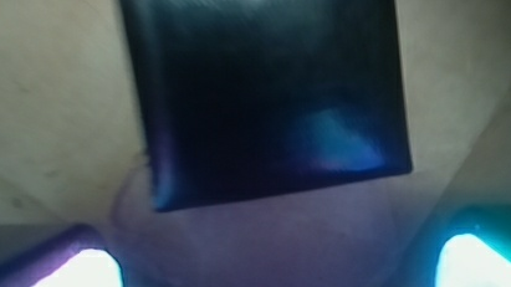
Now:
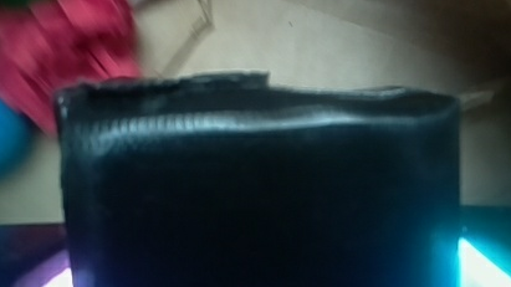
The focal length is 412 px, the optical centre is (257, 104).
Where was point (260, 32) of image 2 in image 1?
out of view
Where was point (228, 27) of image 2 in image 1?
out of view
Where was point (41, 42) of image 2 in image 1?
out of view
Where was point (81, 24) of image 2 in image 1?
out of view
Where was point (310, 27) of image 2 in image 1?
out of view
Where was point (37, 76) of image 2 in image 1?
out of view
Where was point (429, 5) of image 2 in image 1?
out of view
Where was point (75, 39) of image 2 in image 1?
out of view
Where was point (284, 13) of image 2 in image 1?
out of view
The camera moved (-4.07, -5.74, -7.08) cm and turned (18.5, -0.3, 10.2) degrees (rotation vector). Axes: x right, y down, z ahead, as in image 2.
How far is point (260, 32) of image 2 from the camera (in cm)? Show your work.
Match in image 1: out of view, so can't triangulate
Depth ≈ 17.8 cm
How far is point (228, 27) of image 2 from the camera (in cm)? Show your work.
Match in image 1: out of view, so can't triangulate
Depth ≈ 17.8 cm
